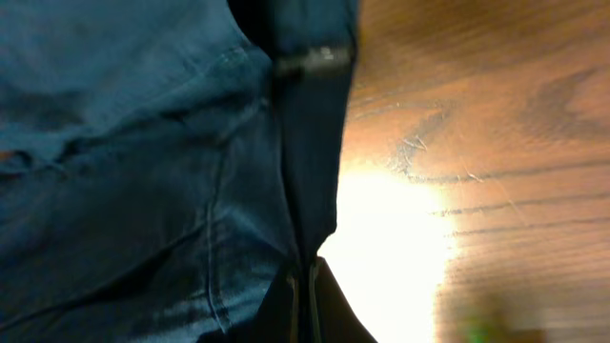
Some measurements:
Prompt: Let me check the distance from point column 386, row 142 to point column 469, row 144.
a: 11.0 cm
b: 45.3 cm
c: 5.4 cm
d: 22.3 cm
Response: c

Prompt: Check whether the distance from the camera to point column 386, row 142 is below 10 cm.
a: No
b: Yes
Response: a

Prompt: Q: distance between point column 530, row 32 and point column 230, row 123?
a: 37.3 cm
b: 20.9 cm
Response: b

Prompt: depth from camera for point column 230, row 123
a: 45.5 cm
b: 83.4 cm
c: 24.8 cm
d: 153.1 cm
Response: c

Prompt: How much extra depth does point column 157, row 159 have over point column 469, row 144?
a: 6.2 cm
b: 3.8 cm
Response: a

Prompt: How far away does point column 346, row 290 sit from the point where this was shot?
a: 26.1 cm
b: 9.6 cm
c: 15.8 cm
d: 43.1 cm
Response: a

Prompt: Camera-to-point column 405, row 135 range?
a: 11.1 cm
b: 43.3 cm
c: 85.7 cm
d: 21.9 cm
Response: d

Prompt: Work out how far point column 157, row 159 is from point column 405, row 135.
a: 20.5 cm
b: 10.4 cm
Response: a

